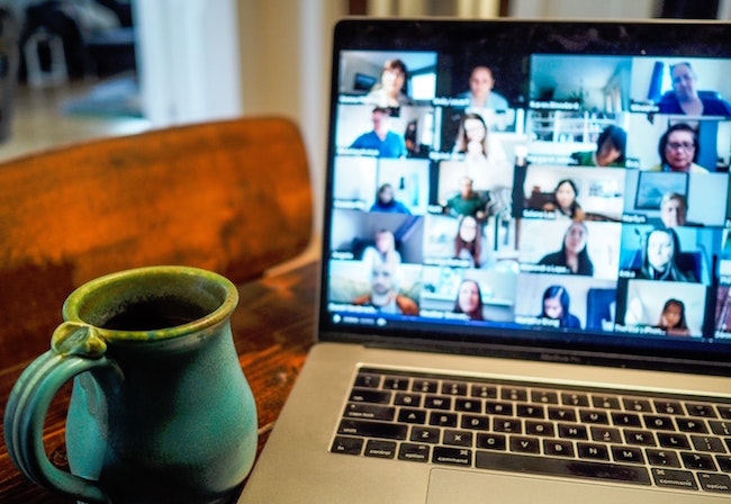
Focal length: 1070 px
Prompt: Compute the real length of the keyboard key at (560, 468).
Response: around 9.0 centimeters

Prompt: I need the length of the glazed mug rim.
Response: around 8.7 centimeters

